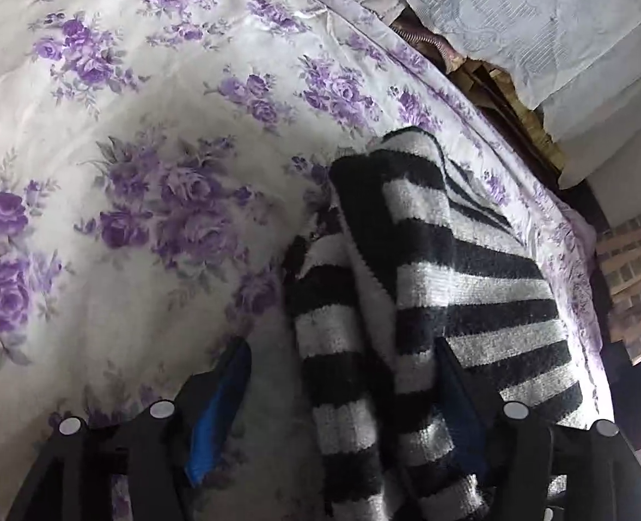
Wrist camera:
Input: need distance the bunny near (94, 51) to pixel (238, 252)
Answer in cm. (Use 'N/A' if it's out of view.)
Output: N/A
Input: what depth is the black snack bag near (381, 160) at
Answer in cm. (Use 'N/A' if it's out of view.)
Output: N/A
Input: Give the pixel coordinates of the floral bedsheet. (Use 'N/A' if it's out of view.)
Output: (123, 122)
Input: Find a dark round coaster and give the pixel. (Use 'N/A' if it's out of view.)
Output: N/A
